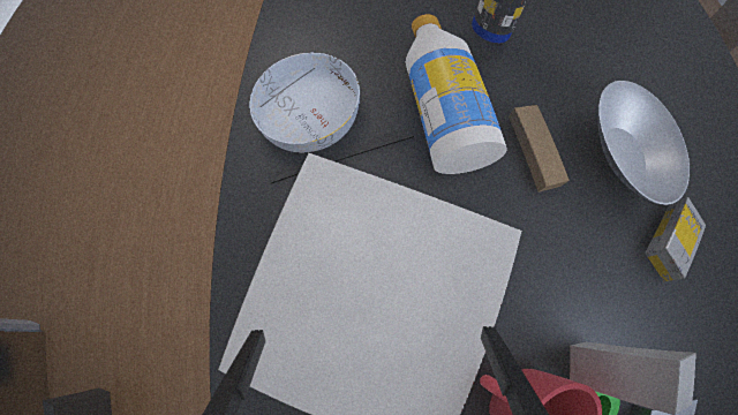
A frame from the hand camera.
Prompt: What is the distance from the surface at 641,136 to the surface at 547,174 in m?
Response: 0.183

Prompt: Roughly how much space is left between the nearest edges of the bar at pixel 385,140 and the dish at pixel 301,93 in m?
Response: 0.006

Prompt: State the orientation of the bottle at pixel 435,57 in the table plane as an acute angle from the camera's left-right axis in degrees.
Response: 80

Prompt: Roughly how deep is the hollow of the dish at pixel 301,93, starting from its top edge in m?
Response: 0.022

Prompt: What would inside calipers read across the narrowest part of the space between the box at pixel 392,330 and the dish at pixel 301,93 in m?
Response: 0.017

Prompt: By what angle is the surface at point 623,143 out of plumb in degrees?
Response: 90

